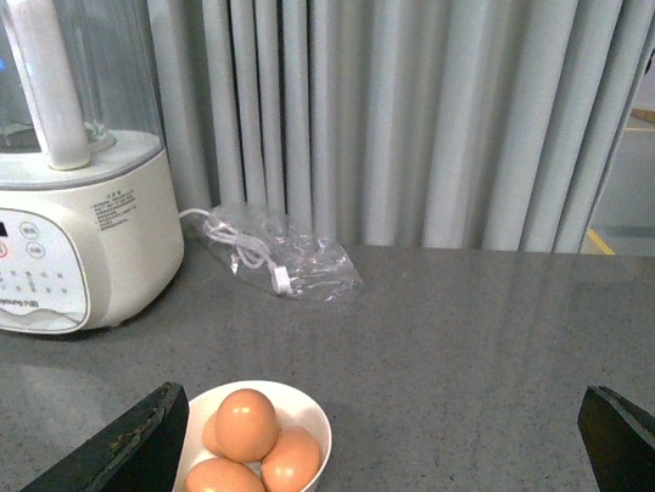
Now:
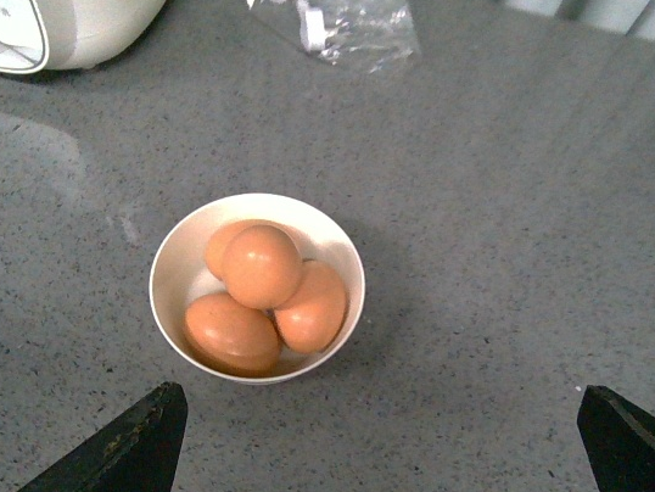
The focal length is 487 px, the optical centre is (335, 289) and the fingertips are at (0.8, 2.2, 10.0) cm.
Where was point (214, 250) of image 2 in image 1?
[210, 427]
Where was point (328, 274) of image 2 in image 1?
[302, 432]
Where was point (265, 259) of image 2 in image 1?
[247, 411]
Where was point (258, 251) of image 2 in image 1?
[242, 406]
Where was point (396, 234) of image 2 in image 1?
[360, 407]
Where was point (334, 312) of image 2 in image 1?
[309, 458]
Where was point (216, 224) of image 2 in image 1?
[210, 410]
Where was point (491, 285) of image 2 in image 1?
[447, 434]
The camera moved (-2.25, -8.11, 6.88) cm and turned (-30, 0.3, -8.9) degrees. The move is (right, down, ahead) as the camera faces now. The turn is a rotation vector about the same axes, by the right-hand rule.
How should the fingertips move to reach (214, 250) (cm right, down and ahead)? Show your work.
Same point in image 1: (210, 427)
Lens distortion: small
Corrected for the turn = (210, 427) rotated by (30, -0.3, 8.9) degrees = (207, 145)
Parallax in y = 145 - 250 = -105 px
Pixels from centre = 145 - 289 = -144 px
Depth = (focal length * move down - pixels from centre * move ahead) / parallax = (487 * (-8.11) - (-144) * 6.88) / (-105) = (-3949.57 - (-990.72)) / (-105) = -2958.85 / (-105) = 28.2 cm
Right of the camera = (x - centre x) * depth / focal length = (214 - 335) * 28.2 / 487 = -7.0 cm
Down from the camera = (y - centre y) * depth / focal length = (250 - 289) * 28.2 / 487 = -2.3 cm
Offset = (right, down, depth) - fingertips = (-7.0, -2.3, 28.2) - (0.8, 2.2, 10.0) = (-7.8, -4.5, 18.2) cm
Between the fingers? no
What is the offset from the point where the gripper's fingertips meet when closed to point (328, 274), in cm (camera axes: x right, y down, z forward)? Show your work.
Same point in image 1: (302, 432)
Lens distortion: small
Corrected for the turn = (302, 432) rotated by (30, -0.3, 8.9) degrees = (298, 165)
Parallax in y = 165 - 274 = -109 px
Pixels from centre = 165 - 289 = -124 px
Depth = (focal length * move down - pixels from centre * move ahead) / parallax = (487 * (-8.11) - (-124) * 6.88) / (-109) = (-3949.57 - (-853.12)) / (-109) = -3096.45 / (-109) = 28.4 cm
Right of the camera = (x - centre x) * depth / focal length = (328 - 335) * 28.4 / 487 = -0.4 cm
Down from the camera = (y - centre y) * depth / focal length = (274 - 289) * 28.4 / 487 = -0.9 cm
Offset = (right, down, depth) - fingertips = (-0.4, -0.9, 28.4) - (0.8, 2.2, 10.0) = (-1.2, -3.1, 18.4) cm
Between the fingers? no
